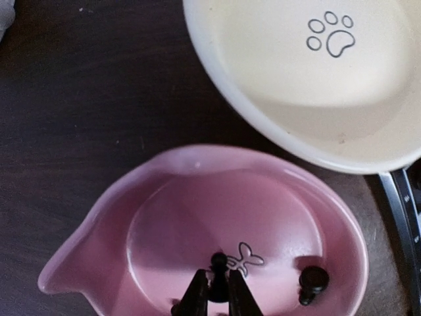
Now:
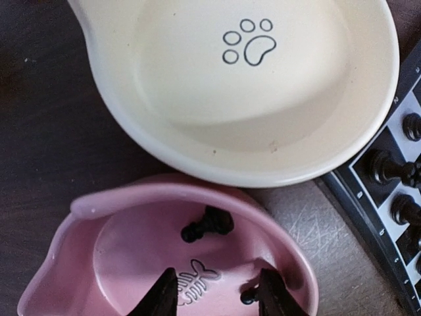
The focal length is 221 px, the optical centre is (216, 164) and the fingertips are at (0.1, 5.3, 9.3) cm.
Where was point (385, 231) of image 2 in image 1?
[419, 239]
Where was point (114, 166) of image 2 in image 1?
[171, 132]
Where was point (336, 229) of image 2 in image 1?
[375, 231]
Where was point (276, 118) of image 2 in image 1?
[348, 112]
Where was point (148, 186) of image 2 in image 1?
[250, 151]
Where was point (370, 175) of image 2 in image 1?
[418, 182]
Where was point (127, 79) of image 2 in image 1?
[209, 40]
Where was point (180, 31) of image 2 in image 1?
[267, 7]
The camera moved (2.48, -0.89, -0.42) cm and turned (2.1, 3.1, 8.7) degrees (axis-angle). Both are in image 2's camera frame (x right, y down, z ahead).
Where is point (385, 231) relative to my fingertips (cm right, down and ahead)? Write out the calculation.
Match in image 1: (419, 239)
Lens distortion: too large to triangulate
Estimated depth ≈ 9.7 cm
Right of the camera ≈ 9.6 cm
Down from the camera ≈ 3.8 cm
From the fingertips = (right, down, depth) − fingertips = (9.6, 3.8, 9.7) − (0.1, 5.3, 9.3) = (9.5, -1.5, 0.4) cm
Between the fingers? no
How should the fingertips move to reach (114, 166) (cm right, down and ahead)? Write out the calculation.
Match in image 1: (171, 132)
Lens distortion: too large to triangulate
Estimated depth ≈ 10.9 cm
Right of the camera ≈ -5.4 cm
Down from the camera ≈ 0.1 cm
From the fingertips = (right, down, depth) − fingertips = (-5.4, 0.1, 10.9) − (0.1, 5.3, 9.3) = (-5.5, -5.2, 1.6) cm
Between the fingers? no
